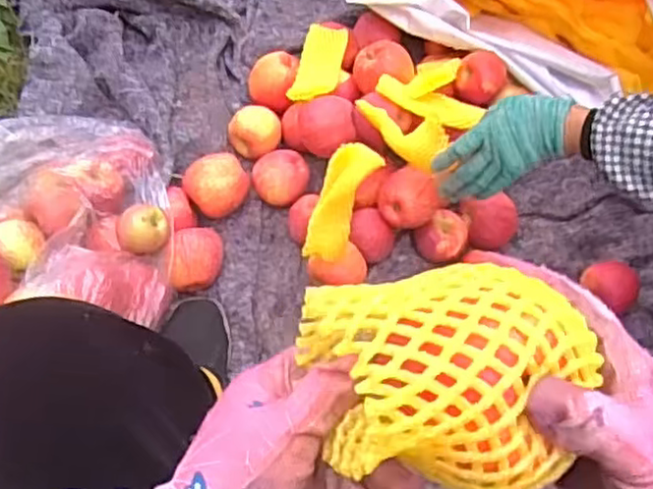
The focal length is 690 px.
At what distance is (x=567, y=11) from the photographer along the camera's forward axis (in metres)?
1.011

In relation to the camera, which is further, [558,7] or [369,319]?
[558,7]

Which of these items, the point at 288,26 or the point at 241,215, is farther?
the point at 288,26

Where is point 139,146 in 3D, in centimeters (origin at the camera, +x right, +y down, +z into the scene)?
(-25.4, -13.2, 93.7)

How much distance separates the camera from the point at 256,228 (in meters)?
0.966

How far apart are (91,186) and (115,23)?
290 mm

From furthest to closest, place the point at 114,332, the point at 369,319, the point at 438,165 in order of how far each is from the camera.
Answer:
the point at 438,165, the point at 114,332, the point at 369,319

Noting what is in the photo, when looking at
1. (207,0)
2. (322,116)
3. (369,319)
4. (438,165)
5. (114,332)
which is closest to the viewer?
(369,319)

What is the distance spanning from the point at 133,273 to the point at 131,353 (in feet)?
1.220

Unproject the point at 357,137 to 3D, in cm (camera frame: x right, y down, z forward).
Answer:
(4.2, -14.4, 93.5)

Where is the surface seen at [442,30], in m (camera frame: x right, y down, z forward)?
(0.168, -0.311, 1.007)

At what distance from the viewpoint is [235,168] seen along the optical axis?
36.33 inches

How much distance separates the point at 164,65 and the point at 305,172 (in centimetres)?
27.6

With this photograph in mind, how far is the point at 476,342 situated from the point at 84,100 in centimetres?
89.3

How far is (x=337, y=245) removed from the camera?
83.6cm

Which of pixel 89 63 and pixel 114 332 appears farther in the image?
pixel 89 63

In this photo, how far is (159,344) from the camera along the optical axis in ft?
1.682

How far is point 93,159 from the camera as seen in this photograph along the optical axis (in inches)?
36.13

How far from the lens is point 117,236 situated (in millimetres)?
867

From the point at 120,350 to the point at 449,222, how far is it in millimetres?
554

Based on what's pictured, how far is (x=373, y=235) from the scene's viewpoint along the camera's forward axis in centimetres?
91.2

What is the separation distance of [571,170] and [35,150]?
0.741 meters

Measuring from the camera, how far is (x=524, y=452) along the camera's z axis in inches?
10.14
